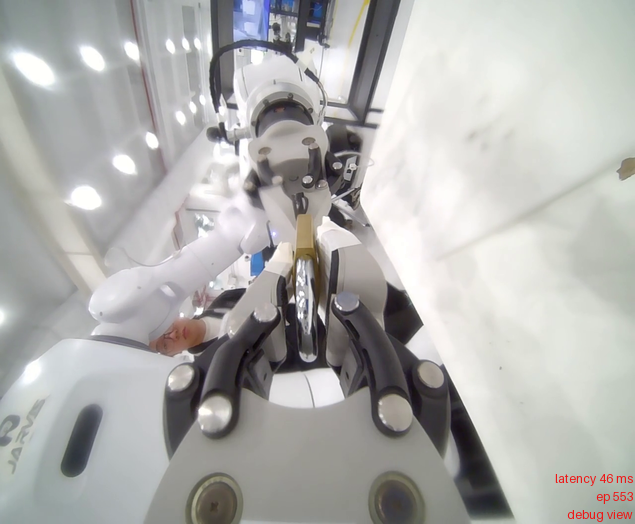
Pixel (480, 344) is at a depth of 23.0 cm.
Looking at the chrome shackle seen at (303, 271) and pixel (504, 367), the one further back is pixel (504, 367).
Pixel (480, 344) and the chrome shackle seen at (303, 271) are 23.1 cm apart.
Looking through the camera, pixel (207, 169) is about 502.5 cm away.
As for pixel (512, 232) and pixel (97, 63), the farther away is pixel (97, 63).
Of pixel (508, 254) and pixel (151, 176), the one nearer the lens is pixel (508, 254).
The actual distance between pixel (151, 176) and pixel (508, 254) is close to 516.2 cm.
